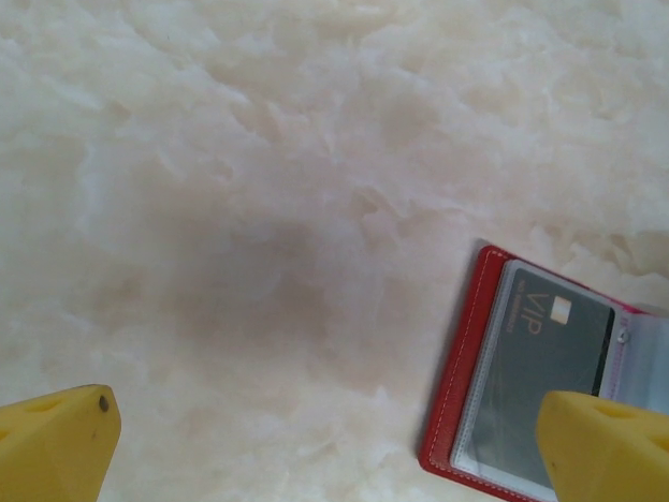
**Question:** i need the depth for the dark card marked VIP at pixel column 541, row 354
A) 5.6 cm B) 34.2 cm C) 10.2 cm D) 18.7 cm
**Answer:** D)

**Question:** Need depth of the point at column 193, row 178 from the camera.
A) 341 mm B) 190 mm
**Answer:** B)

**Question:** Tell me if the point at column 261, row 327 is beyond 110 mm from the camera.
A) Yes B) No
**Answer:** A)

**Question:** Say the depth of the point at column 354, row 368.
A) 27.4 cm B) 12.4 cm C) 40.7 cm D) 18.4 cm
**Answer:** D)

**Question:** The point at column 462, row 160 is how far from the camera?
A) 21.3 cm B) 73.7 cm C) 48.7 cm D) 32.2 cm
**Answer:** A)

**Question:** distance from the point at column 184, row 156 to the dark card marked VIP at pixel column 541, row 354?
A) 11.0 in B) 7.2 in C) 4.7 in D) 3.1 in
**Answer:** B)

